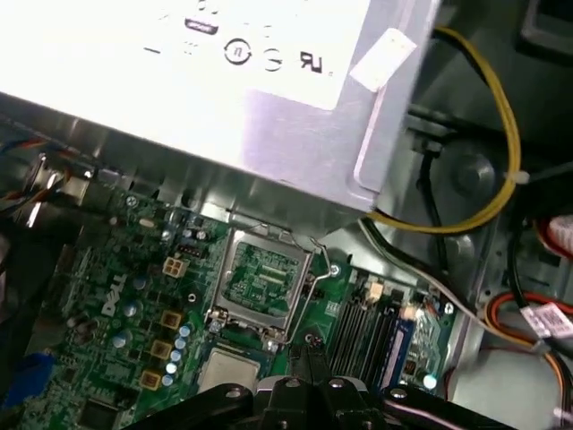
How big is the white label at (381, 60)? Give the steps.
Real span ≈ 1.5 cm
Opposite edges: (362, 84), (403, 35)
Span in the image = √((403 − 362)² + (84 − 35)²) = 64 px
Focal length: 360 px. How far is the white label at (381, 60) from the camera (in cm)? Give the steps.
Distance from the camera = focal length × real span / span in the image = 360 × 1.5 / 64 = 8.4 cm
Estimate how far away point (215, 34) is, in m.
0.08
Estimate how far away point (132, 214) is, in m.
0.22
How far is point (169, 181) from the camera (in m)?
0.18
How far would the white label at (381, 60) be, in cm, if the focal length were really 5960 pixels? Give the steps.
Distance from the camera = focal length × real span / span in the image = 5960 × 1.5 / 64 = 139.7 cm
